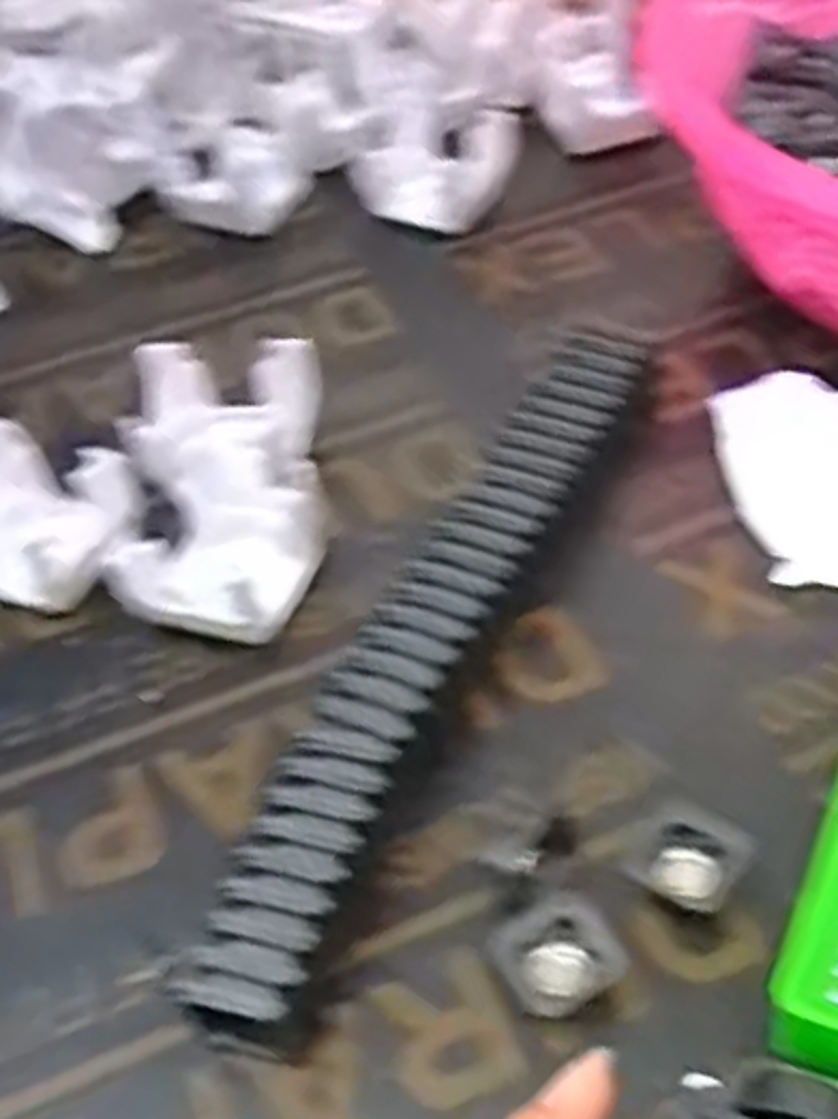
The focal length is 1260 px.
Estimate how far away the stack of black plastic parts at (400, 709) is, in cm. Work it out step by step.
Edges: (593, 327), (211, 1039)
Real size ≈ 24.8 cm
Apparent size = sqrt((593 - 211)^2 + (1039 - 327)^2) = 808 px
Depth = focal length * real size / apparent size = 1260 * 24.8 / 808 = 38.7 cm
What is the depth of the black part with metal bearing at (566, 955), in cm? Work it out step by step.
Edges: (509, 988), (607, 922)
Real size ≈ 3.1 cm
Apparent size = sqrt((607 - 509)^2 + (988 - 922)^2) = 118 px
Depth = focal length * real size / apparent size = 1260 * 3.1 / 118 = 33.1 cm
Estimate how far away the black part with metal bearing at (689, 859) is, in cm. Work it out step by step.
Edges: (640, 828), (737, 883)
Real size ≈ 3.0 cm
Apparent size = sqrt((737 - 640)^2 + (883 - 828)^2) = 112 px
Depth = focal length * real size / apparent size = 1260 * 3.0 / 112 = 33.8 cm
